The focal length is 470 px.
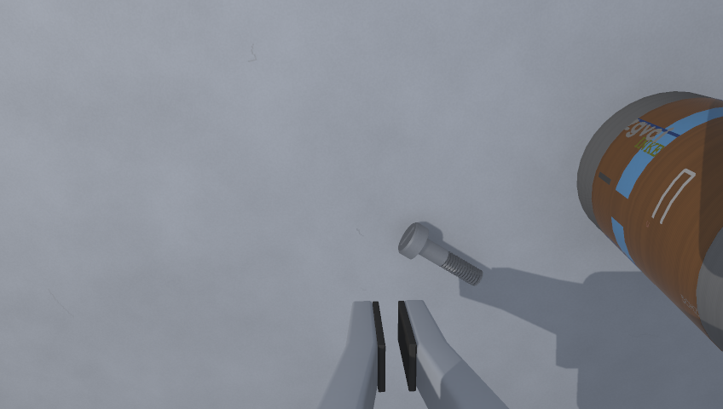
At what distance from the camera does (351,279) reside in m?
0.215

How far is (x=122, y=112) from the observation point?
0.624ft

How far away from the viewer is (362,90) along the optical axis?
0.600ft

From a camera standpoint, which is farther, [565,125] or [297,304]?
[297,304]

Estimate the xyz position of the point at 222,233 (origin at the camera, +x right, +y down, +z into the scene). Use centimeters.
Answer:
(-6.2, 1.3, 20.9)

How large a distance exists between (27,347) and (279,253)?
0.145 m

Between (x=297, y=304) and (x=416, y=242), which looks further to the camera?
(x=297, y=304)

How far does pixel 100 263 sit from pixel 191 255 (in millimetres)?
44

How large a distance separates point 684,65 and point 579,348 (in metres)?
0.132

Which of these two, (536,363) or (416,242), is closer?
(416,242)

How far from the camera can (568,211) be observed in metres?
0.198

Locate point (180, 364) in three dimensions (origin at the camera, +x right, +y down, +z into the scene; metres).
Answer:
(-0.093, 0.082, 0.239)

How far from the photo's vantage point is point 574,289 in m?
0.212

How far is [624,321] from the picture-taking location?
0.218 metres

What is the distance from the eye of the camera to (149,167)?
0.199m

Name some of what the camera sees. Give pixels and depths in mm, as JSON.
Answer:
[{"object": "bolt", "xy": [436, 254], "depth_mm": 196}]

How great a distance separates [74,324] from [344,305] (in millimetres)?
136

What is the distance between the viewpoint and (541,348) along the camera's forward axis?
0.740ft
